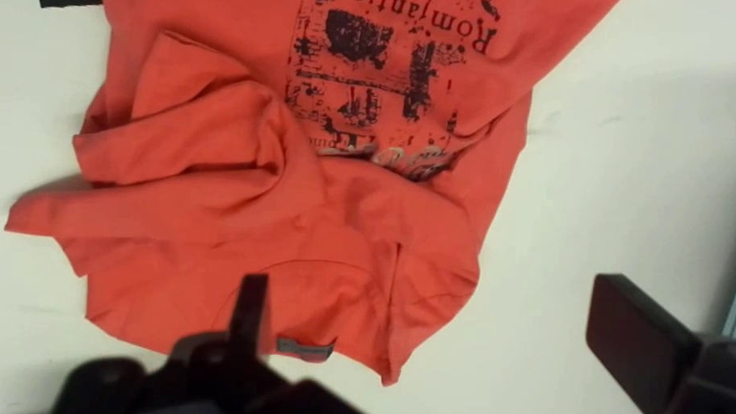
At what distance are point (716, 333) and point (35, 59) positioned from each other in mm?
661

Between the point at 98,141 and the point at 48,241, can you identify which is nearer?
the point at 98,141

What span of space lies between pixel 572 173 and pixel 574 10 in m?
0.14

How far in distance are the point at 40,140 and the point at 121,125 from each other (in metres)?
0.08

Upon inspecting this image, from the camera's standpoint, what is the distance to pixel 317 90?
0.44 m

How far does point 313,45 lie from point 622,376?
341mm

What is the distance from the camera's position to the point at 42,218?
1.372 feet

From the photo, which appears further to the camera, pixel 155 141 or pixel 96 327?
pixel 96 327

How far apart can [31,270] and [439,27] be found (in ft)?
1.24

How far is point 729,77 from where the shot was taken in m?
0.51

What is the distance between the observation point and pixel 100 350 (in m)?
0.51

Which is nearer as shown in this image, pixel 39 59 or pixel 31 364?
pixel 39 59

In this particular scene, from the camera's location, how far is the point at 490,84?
440 mm

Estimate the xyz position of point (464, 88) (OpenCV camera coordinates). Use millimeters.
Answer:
(68, -85, 439)

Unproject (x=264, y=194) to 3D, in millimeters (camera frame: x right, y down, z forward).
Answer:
(-76, -9, 430)

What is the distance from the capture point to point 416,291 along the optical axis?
48.6 centimetres

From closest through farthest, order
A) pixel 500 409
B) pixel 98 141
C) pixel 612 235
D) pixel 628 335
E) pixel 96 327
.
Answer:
pixel 628 335, pixel 98 141, pixel 96 327, pixel 612 235, pixel 500 409

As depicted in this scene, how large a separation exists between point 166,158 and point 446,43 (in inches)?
8.53

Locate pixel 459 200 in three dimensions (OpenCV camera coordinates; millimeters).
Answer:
(70, -5, 473)

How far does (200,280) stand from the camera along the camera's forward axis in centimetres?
47.3

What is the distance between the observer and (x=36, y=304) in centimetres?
48.0

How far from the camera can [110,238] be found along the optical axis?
1.448 feet

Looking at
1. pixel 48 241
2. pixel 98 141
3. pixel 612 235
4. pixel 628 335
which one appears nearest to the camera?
pixel 628 335
